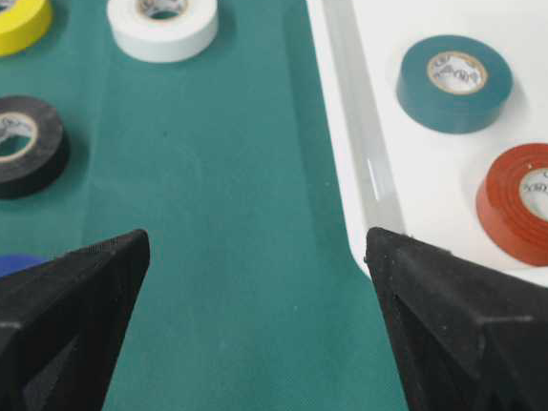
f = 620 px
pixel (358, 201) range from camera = 31.7 centimeters
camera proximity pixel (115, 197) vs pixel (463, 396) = pixel (463, 396)
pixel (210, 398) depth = 30.0 centimeters
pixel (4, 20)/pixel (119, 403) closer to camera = pixel (119, 403)
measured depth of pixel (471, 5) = 46.3 centimeters
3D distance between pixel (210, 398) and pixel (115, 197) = 13.4 centimeters
